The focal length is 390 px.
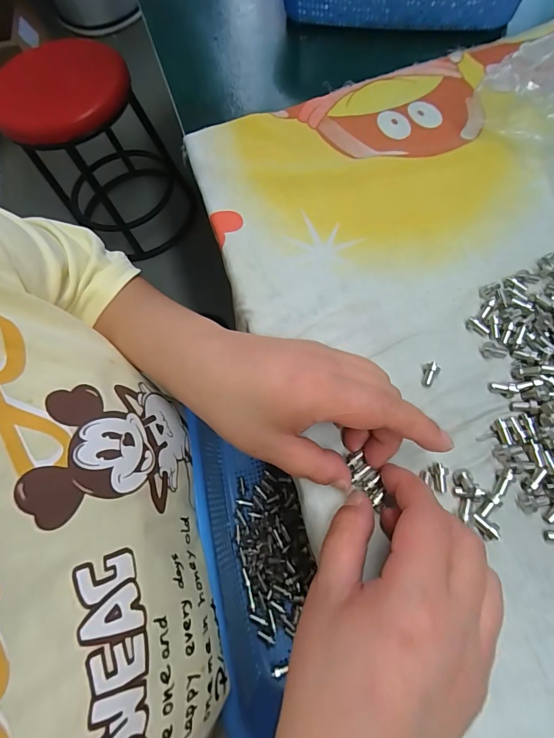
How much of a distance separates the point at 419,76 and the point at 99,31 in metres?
2.214

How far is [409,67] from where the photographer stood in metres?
0.335

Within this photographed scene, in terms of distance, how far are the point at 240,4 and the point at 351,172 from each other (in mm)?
290

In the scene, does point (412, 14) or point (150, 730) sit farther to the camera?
point (412, 14)

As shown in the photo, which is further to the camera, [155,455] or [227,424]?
[155,455]

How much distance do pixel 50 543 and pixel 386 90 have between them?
0.426 meters

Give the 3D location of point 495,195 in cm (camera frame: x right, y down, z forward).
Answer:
(17.8, -14.2, 28.7)

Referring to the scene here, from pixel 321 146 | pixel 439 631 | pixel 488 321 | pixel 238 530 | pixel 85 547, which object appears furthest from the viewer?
pixel 238 530

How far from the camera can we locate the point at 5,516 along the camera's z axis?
6.91 inches

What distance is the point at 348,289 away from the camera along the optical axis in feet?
0.905

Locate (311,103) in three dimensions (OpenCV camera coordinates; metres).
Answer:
(0.034, -0.257, 0.335)

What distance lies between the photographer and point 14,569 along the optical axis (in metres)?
0.173

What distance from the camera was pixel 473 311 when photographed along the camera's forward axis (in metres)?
0.261

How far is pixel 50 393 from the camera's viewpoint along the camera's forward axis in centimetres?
19.9

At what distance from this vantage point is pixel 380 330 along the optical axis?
263 millimetres

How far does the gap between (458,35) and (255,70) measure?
0.211m

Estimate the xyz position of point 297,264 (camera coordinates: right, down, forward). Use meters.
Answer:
(0.016, -0.083, 0.289)

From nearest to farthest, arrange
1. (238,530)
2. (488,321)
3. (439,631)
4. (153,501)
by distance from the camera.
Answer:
(439,631)
(153,501)
(488,321)
(238,530)

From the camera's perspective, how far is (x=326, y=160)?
31.8cm

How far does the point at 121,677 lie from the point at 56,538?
0.065 m

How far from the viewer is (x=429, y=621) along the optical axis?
16.4 centimetres

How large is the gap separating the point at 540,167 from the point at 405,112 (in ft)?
0.415
